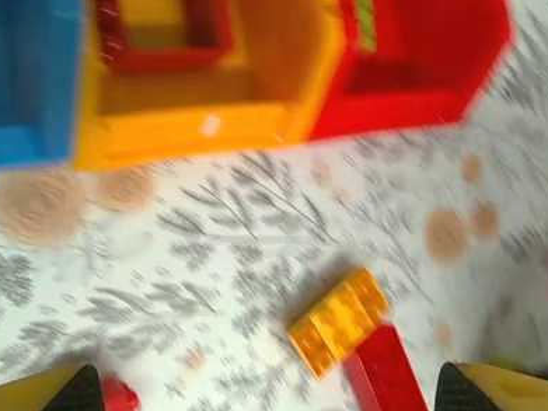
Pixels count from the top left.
1. For moving the red brick seen at column 384, row 379 to the orange brick seen at column 337, row 316, state the direction in the image: up or down. Format: JSON
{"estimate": "up"}
2. Hey, can you tell me whether the orange brick seen at column 337, row 316 is to the left of the gripper? Format: JSON
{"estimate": false}
3. Say the robot moves its gripper 400 millimetres forward in the direction it's pointing. Would the fingertips end up past where they'd be level with the orange brick seen at column 337, row 316? Format: JSON
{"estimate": true}
4. To avoid the red brick seen at column 384, row 379, does the gripper go right or left? Format: JSON
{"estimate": "left"}
